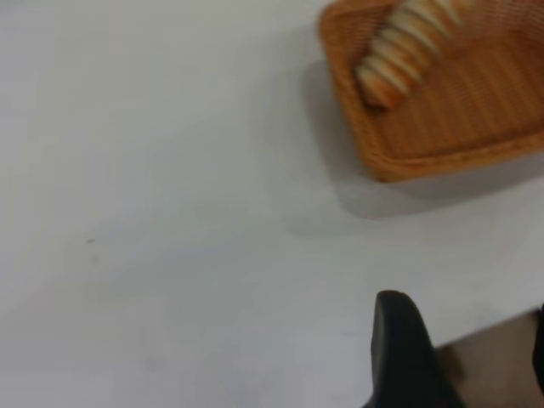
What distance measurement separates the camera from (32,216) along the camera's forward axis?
493 millimetres

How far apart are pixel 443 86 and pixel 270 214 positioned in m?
0.23

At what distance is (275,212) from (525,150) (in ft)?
0.75

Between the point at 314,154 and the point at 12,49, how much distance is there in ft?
1.14

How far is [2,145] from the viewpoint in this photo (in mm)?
524

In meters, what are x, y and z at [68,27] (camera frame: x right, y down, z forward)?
(-0.233, -0.203, 0.585)

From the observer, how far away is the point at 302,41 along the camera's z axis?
1.943 feet

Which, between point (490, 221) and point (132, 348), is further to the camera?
point (490, 221)

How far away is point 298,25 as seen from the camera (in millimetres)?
600

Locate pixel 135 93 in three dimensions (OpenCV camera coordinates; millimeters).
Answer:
(-150, -123, 553)

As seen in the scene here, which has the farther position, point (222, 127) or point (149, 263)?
point (222, 127)

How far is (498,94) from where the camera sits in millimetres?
553

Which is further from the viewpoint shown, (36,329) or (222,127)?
(222,127)

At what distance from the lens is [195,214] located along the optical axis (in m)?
0.50

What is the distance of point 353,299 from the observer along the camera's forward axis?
0.47m

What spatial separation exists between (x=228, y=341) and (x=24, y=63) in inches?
14.68

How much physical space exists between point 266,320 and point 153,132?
8.92 inches

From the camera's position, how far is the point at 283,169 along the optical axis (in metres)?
0.52

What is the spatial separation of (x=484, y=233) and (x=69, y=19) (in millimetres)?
500

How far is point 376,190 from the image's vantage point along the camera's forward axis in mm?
516

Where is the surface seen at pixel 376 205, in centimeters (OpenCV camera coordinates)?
(9.7, -0.4, 50.9)
